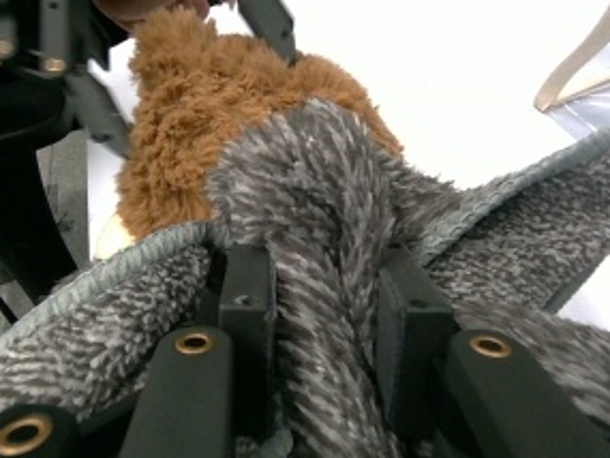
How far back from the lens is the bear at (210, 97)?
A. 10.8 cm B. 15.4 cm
B. 15.4 cm
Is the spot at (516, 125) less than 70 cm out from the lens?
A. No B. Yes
B. Yes
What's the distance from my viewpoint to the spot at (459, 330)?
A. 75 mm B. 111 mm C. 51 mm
A. 75 mm
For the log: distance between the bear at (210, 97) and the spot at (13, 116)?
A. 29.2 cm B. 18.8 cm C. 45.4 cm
A. 29.2 cm
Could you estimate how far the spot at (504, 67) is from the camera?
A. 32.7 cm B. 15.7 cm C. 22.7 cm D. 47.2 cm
A. 32.7 cm
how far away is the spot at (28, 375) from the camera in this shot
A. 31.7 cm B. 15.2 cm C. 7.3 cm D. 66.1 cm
C. 7.3 cm
